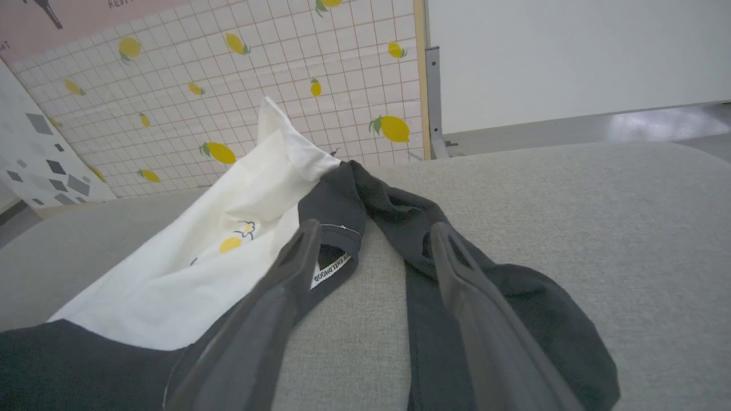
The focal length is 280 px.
Relative to the camera, the spot at (411, 205) sits at a depth of 247 mm.
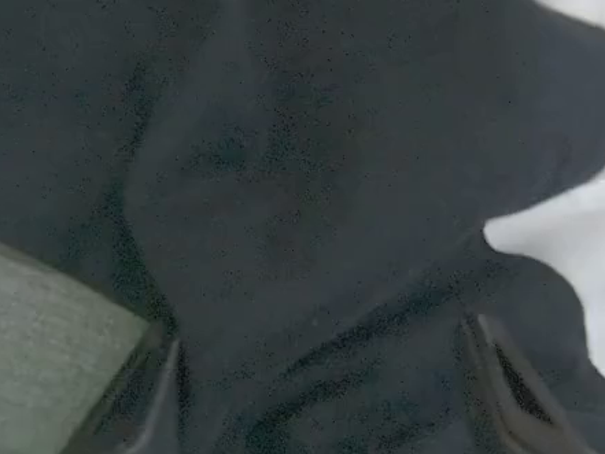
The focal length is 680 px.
Relative to the camera, the spot at (151, 250) sits at a depth of 125 mm.
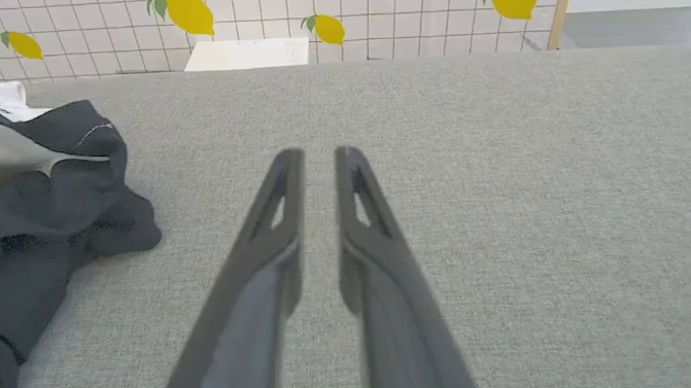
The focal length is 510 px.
Relative to the camera, the spot at (620, 128) sits at a depth of 350 mm.
